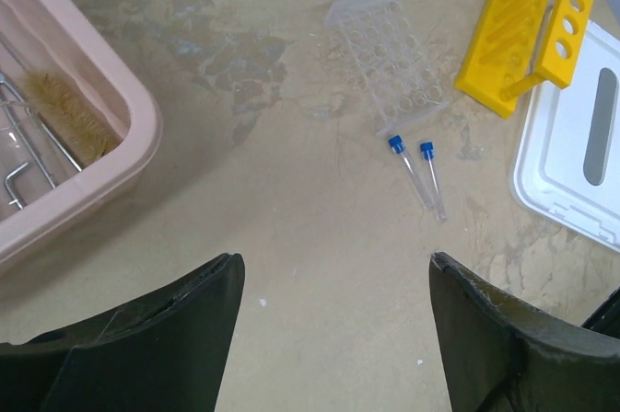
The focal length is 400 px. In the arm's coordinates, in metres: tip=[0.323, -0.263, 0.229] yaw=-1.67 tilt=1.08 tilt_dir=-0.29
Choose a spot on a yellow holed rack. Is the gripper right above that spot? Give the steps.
Yellow holed rack: pixel (492, 80)
Spot straight below the gripper: (261, 272)
Offset right in the picture ≈ 0.245 m
Offset up in the picture ≈ 0.218 m
Picture right, in the arm's axes = (cos(yaw), sin(yaw)) = (cos(-1.67), sin(-1.67)) = (-0.099, -0.995)
Picture up, in the arm's axes = (-sin(yaw), cos(yaw)) = (0.995, -0.099)
Move = offset right × picture right + offset up × picture up = 0.245 × (-0.099, -0.995) + 0.218 × (0.995, -0.099) = (0.193, -0.265) m
Target = tip + move = (0.323, -0.263) + (0.193, -0.265) = (0.516, -0.528) m
Length of the move = √(0.193² + (-0.265)²) = 0.328 m
Lined up (within 0.02 m)? 0.328 ≥ 0.02, so no
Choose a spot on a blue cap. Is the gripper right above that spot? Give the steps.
Blue cap: pixel (397, 145)
Spot straight below the gripper: (261, 272)
Offset right in the picture ≈ 0.126 m
Offset up in the picture ≈ 0.126 m
Picture right, in the arm's axes = (cos(yaw), sin(yaw)) = (cos(-1.67), sin(-1.67)) = (-0.099, -0.995)
Picture up, in the arm's axes = (-sin(yaw), cos(yaw)) = (0.995, -0.099)
Move = offset right × picture right + offset up × picture up = 0.126 × (-0.099, -0.995) + 0.126 × (0.995, -0.099) = (0.113, -0.138) m
Target = tip + move = (0.323, -0.263) + (0.113, -0.138) = (0.436, -0.401) m
Length of the move = √(0.113² + (-0.138)²) = 0.178 m
Lined up (within 0.02 m)? 0.178 ≥ 0.02, so no
